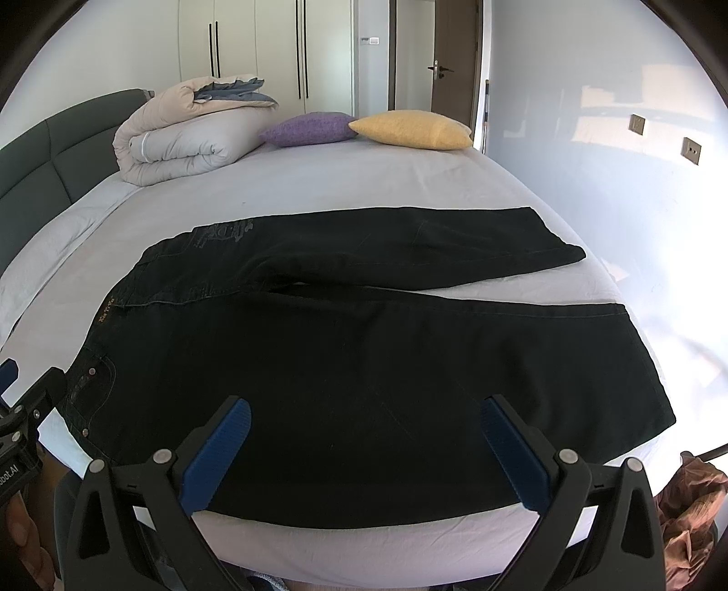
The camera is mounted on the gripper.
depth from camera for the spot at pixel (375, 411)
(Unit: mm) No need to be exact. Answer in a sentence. As far as I can tell, the spot at pixel (375, 411) is 220 millimeters from the camera.
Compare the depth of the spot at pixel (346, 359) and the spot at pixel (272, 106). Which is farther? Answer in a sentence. Given the spot at pixel (346, 359) and the spot at pixel (272, 106), the farther one from the lens is the spot at pixel (272, 106).
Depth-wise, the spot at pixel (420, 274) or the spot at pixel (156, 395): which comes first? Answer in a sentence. The spot at pixel (420, 274) and the spot at pixel (156, 395) differ in depth, and the closer of them is the spot at pixel (156, 395).
